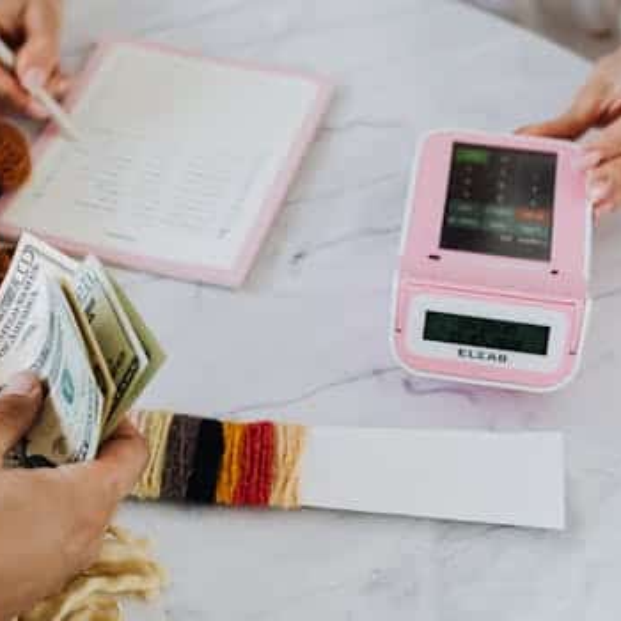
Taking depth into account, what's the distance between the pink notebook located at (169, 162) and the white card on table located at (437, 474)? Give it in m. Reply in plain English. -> Going straight from the pink notebook located at (169, 162) to the white card on table located at (437, 474) covers 0.255 m.
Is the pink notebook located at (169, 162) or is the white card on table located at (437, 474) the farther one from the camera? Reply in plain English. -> Of the pink notebook located at (169, 162) and the white card on table located at (437, 474), the camera is farther from the pink notebook.
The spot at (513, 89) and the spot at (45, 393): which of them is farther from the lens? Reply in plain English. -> Between the spot at (513, 89) and the spot at (45, 393), the one lying at greater depth is the spot at (513, 89).
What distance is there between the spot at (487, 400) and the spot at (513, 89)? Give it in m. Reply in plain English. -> Going straight from the spot at (487, 400) to the spot at (513, 89) covers 0.243 m.
